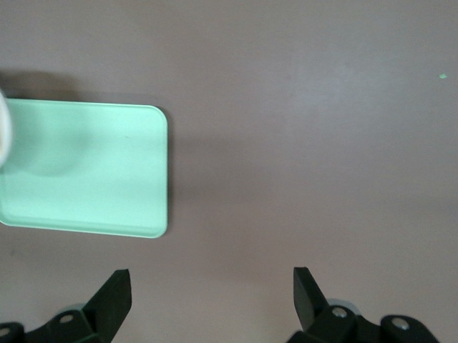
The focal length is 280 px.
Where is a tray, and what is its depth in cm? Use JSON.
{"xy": [84, 168], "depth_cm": 55.4}
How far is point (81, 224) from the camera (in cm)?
58.3
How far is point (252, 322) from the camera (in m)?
0.598
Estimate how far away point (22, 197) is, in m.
0.580
